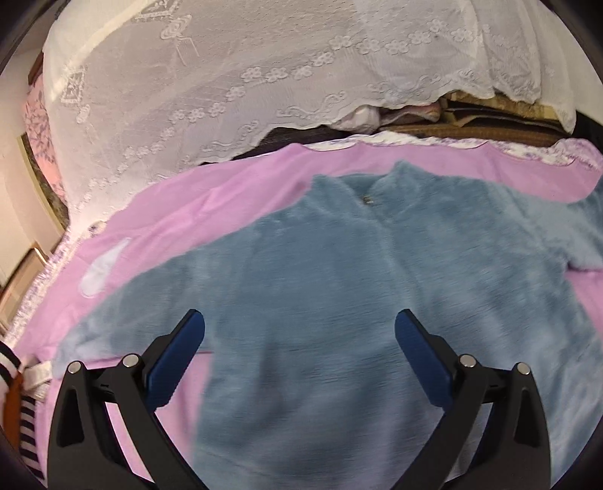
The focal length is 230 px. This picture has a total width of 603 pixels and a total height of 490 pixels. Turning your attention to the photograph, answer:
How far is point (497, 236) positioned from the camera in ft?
0.55

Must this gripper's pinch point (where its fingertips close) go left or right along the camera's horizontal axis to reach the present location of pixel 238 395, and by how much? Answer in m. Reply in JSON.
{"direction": "left", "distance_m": 0.041}

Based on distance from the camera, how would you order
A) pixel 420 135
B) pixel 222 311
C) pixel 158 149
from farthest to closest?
pixel 158 149 > pixel 420 135 > pixel 222 311

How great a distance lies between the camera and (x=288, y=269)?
21.0 cm

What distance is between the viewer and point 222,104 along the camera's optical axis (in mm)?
472

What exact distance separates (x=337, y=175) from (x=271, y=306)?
0.712 feet

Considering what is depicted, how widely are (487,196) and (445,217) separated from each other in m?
0.08

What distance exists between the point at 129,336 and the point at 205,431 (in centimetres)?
13.1

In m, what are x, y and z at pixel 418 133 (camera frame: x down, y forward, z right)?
(-0.255, 0.421, 0.267)

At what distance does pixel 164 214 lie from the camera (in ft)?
1.30

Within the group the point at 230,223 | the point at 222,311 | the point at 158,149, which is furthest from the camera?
the point at 158,149

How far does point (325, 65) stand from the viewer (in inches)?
15.35

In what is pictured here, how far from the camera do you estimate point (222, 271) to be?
0.23 meters

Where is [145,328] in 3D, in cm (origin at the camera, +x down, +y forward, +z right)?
(8.1, 18.3, -15.3)

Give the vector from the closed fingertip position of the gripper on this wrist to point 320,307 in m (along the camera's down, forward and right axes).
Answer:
(0.010, 0.040, 0.017)

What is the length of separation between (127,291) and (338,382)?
260 mm

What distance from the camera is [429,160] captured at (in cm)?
28.4

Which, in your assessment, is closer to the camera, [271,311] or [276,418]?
[276,418]

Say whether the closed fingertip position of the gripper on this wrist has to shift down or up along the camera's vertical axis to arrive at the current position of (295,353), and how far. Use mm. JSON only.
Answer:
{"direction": "down", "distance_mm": 39}

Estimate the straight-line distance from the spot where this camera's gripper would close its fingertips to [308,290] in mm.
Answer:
56

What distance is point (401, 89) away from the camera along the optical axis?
0.38m

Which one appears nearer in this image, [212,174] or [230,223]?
[230,223]

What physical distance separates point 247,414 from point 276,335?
0.06 m

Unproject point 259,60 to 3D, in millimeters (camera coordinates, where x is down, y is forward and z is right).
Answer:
(-431, 397, -90)

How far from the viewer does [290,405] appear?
122 mm

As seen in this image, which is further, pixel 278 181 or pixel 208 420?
pixel 278 181

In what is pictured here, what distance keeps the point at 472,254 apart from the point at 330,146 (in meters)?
0.34
